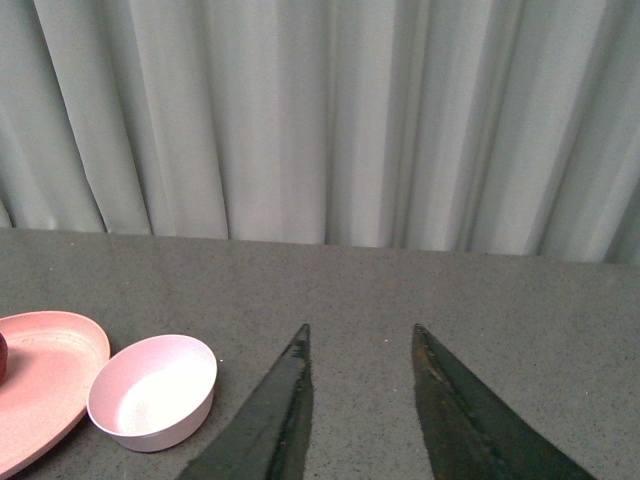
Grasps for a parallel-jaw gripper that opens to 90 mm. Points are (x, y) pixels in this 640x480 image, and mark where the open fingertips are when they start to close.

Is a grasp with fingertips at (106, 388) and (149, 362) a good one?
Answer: No

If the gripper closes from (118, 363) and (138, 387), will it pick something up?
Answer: Yes

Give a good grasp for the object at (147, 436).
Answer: [[71, 444], [136, 403]]

